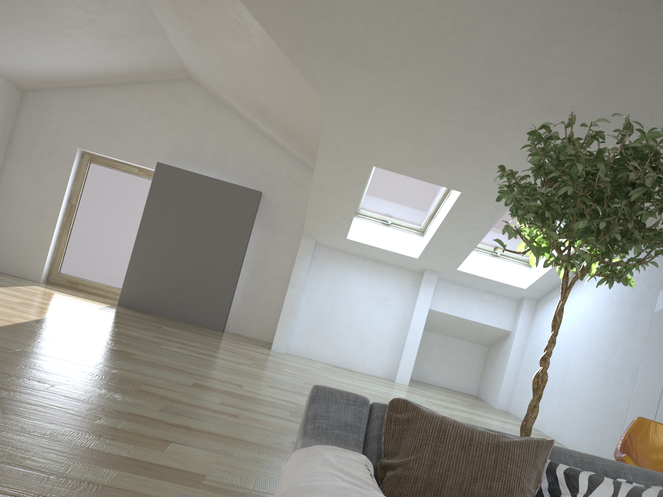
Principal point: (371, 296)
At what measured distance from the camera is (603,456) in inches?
232

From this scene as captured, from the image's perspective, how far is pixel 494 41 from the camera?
4502 millimetres

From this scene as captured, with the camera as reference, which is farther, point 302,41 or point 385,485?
point 302,41

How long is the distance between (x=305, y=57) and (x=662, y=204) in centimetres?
380

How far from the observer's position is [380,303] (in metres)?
8.51

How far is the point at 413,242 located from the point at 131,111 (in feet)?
16.0

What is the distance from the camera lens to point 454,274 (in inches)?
329

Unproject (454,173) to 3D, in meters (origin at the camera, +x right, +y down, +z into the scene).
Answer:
(0.90, -1.32, 6.16)

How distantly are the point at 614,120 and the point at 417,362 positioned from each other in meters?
5.32

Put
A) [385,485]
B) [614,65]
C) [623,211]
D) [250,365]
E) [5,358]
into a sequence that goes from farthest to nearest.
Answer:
[250,365] > [614,65] > [5,358] > [623,211] > [385,485]

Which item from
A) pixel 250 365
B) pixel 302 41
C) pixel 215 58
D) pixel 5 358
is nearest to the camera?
pixel 5 358

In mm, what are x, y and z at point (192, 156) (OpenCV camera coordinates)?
(-2809, -2190, 9034)

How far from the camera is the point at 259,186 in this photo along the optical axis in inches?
360

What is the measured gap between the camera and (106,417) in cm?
321

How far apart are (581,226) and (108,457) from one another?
2285 millimetres

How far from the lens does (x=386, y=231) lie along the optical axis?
8.11 m

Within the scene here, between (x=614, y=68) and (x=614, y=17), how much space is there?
0.48 m

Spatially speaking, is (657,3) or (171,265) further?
(171,265)

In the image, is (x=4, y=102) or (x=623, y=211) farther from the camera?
(x=4, y=102)

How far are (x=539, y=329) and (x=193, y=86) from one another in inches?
255

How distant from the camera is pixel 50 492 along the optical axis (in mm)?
2152

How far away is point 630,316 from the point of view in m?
6.10

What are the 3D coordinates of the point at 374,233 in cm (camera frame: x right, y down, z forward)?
(5, -88, 809)
